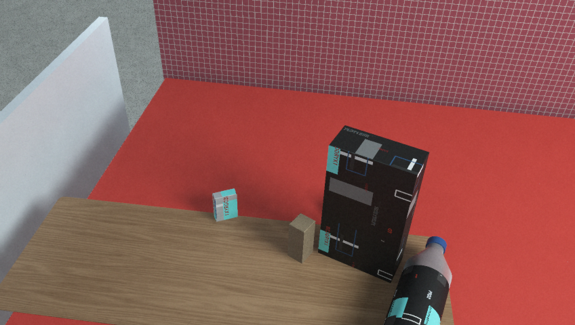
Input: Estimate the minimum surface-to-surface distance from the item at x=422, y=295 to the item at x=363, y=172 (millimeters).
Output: 11 mm
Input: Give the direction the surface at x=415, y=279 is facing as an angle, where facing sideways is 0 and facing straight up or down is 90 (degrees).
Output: 69 deg
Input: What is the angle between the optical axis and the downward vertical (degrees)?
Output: 51 deg
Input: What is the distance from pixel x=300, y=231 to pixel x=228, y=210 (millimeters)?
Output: 156 mm
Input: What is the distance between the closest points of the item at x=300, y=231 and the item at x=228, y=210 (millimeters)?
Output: 118 mm
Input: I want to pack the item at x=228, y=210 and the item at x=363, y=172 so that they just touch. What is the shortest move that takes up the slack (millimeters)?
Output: 154 mm
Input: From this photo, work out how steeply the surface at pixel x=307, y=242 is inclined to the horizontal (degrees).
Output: 90 deg
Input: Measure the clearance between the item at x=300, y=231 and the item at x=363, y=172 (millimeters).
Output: 8 mm
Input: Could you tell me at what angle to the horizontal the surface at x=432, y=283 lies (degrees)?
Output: 16 deg
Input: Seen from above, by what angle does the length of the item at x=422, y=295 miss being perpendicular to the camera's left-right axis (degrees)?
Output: 23 deg
